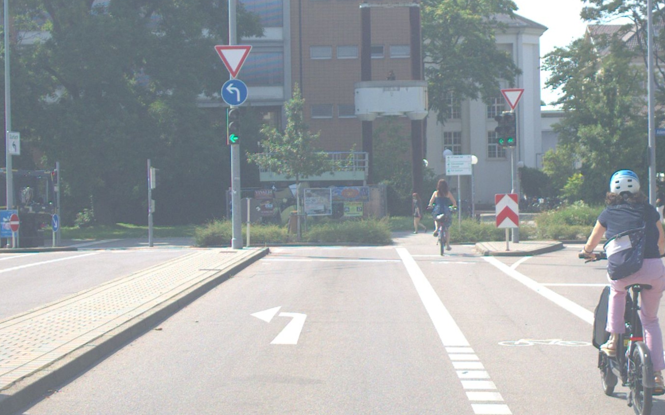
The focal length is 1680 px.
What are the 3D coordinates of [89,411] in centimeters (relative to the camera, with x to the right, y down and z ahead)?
(-162, 135, 1123)

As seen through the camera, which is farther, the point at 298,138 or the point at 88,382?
the point at 298,138

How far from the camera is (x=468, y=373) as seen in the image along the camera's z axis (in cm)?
1374

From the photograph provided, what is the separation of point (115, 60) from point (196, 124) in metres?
4.80

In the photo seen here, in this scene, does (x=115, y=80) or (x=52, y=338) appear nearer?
(x=52, y=338)

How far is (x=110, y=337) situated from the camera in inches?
600

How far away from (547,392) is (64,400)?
3.59 m

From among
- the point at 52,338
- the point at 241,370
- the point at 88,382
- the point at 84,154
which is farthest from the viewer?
the point at 84,154

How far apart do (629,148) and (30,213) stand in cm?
2235

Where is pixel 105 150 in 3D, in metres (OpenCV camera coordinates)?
(-10.17, -2.53, 75.57)

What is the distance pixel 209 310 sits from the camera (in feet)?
65.8

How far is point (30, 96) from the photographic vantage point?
7355 cm

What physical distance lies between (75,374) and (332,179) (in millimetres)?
63434

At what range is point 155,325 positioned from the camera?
679 inches

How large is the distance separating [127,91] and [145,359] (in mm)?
63171

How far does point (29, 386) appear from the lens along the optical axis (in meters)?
11.5

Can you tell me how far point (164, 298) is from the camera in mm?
20235

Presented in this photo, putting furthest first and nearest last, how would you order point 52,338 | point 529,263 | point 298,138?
point 298,138 → point 529,263 → point 52,338

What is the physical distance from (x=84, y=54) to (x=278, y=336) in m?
60.4

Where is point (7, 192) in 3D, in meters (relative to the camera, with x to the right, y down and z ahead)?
(-12.16, -0.58, 63.23)

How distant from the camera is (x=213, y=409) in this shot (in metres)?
11.4

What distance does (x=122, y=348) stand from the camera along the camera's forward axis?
15009mm

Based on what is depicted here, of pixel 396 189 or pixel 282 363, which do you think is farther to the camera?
pixel 396 189
